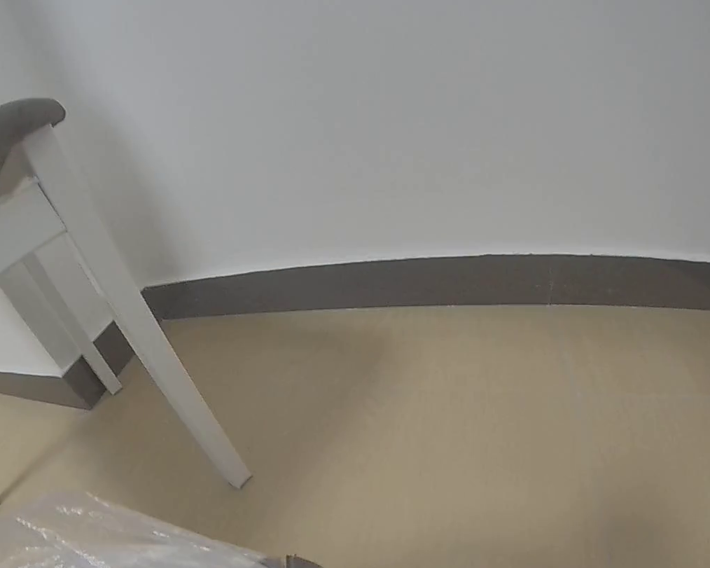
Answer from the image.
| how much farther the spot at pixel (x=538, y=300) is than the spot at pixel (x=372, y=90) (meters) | 0.116 |
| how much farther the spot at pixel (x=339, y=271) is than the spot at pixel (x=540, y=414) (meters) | 0.224 |
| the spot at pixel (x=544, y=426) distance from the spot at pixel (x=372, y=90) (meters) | 0.477 |
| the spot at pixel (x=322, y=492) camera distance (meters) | 0.363 |
